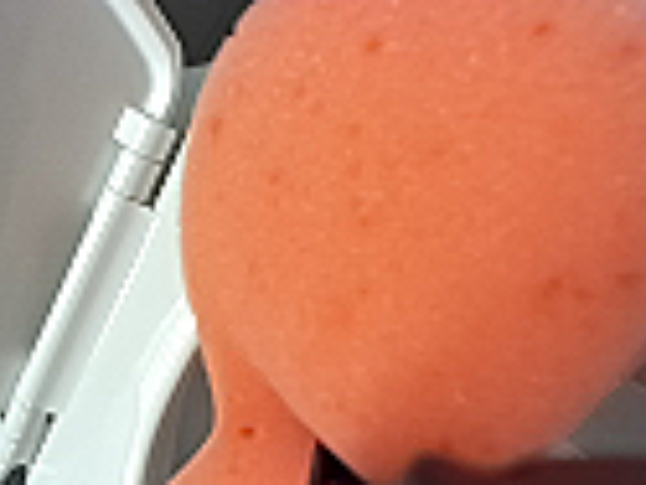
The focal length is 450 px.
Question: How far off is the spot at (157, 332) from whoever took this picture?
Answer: 226 mm

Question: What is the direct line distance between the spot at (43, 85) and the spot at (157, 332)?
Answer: 131 mm

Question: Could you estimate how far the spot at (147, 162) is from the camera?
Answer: 230 mm

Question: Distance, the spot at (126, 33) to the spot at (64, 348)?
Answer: 168 mm

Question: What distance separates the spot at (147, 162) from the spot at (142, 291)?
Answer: 68 mm

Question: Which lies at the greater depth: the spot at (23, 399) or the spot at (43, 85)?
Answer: the spot at (23, 399)

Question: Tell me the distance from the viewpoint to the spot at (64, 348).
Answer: 236 mm

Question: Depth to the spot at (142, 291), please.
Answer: 232 mm

